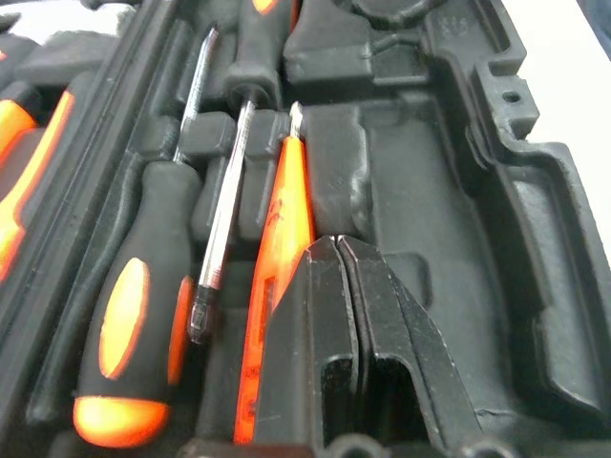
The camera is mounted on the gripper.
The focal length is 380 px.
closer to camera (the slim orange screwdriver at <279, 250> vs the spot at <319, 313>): spot at <319, 313>
